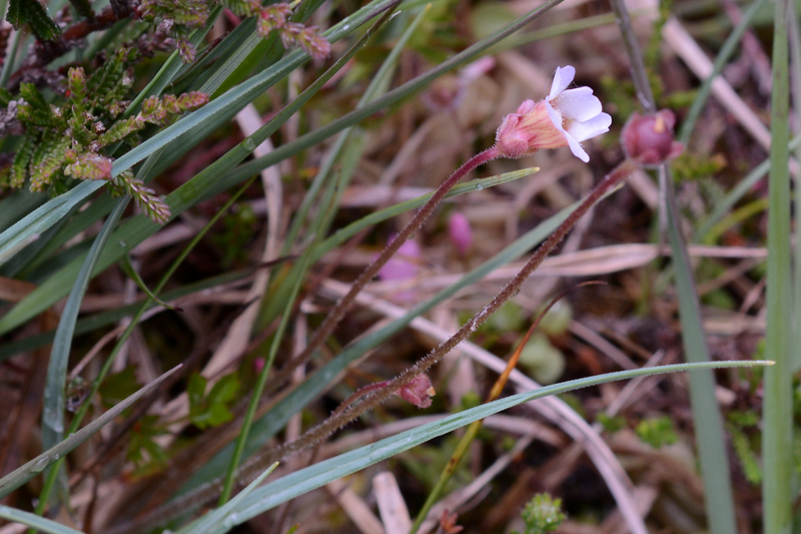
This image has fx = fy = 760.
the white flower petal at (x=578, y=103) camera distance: 72 millimetres.
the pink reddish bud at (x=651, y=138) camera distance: 65 millimetres.
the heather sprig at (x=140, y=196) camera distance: 66 millimetres.
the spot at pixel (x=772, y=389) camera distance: 86 millimetres.
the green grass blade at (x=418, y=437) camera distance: 68 millimetres.
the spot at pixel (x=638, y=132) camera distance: 66 millimetres.
